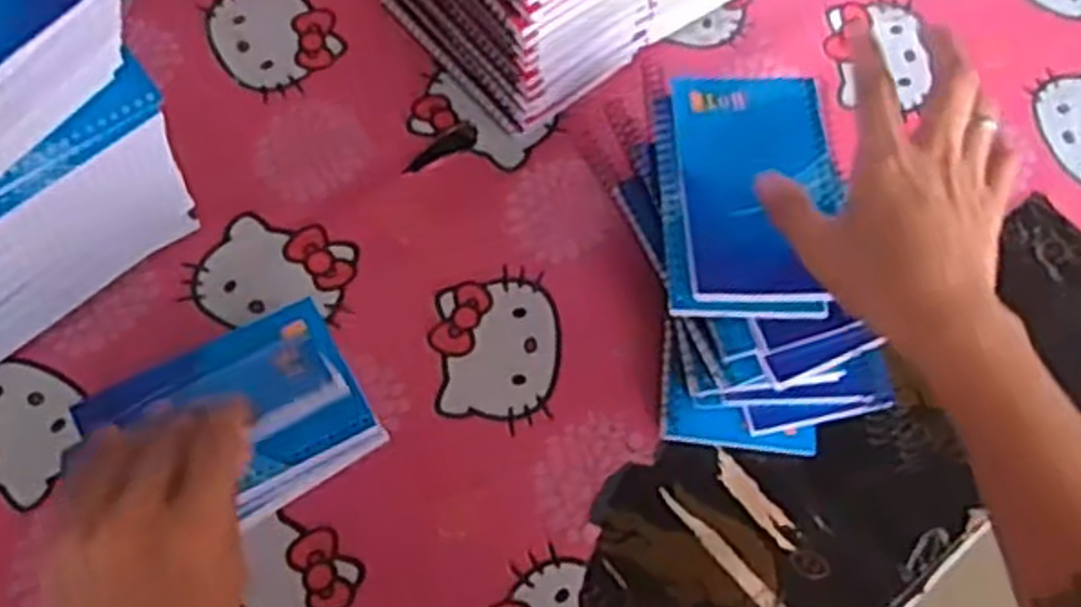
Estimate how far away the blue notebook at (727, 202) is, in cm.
55.1
